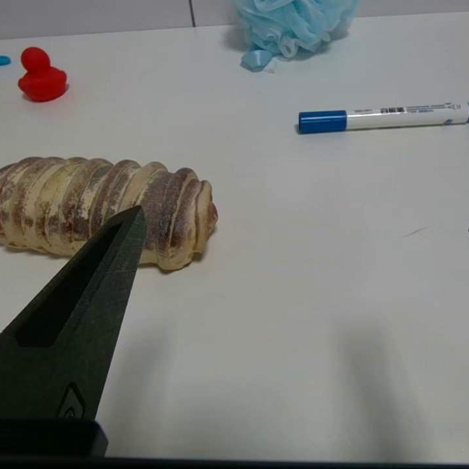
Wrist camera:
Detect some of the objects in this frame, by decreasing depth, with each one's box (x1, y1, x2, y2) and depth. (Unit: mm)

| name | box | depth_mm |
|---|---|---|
| blue mesh bath sponge | [235, 0, 358, 71] | 445 |
| red rubber duck | [18, 47, 67, 102] | 415 |

